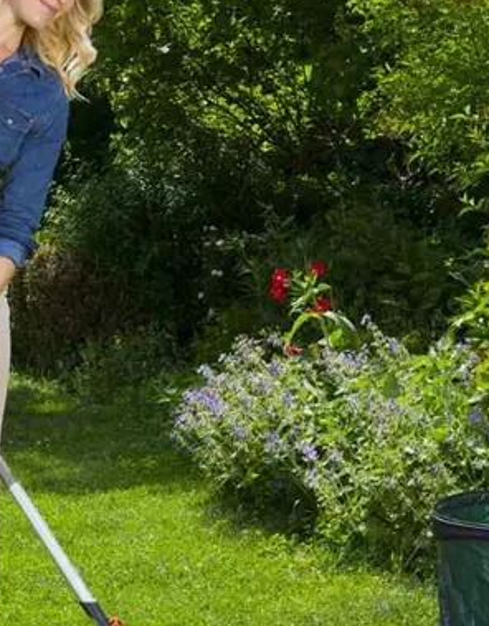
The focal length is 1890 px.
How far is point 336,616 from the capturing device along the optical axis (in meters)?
5.61

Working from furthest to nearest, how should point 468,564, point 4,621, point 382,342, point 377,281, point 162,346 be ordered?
point 162,346, point 377,281, point 382,342, point 4,621, point 468,564

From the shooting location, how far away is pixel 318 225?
9758 mm

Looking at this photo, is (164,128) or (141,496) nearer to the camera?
(141,496)

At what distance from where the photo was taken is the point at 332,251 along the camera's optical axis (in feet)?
29.9

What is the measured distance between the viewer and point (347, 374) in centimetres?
717

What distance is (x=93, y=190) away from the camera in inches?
458

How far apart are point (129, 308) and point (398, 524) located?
5177 millimetres

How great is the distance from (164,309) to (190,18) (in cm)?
168

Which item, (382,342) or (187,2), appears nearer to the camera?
(382,342)

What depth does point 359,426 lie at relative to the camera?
671cm

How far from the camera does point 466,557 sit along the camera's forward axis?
4.28m

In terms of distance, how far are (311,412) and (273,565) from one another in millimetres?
883

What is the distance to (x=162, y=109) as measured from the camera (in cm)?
1087

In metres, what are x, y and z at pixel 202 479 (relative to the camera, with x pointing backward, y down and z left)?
(-7.81, 0.69, 0.17)

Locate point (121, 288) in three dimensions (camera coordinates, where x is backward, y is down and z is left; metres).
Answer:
(-11.26, -0.15, 0.73)

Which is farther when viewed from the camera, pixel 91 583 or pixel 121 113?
pixel 121 113

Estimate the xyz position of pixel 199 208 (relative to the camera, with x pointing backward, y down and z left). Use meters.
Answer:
(-11.00, -0.60, 0.26)

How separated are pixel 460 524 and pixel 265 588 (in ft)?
6.08

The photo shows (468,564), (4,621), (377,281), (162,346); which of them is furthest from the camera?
(162,346)

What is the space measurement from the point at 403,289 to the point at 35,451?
73.5 inches

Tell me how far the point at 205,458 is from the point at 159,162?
13.8ft

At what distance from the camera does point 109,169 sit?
12558 mm
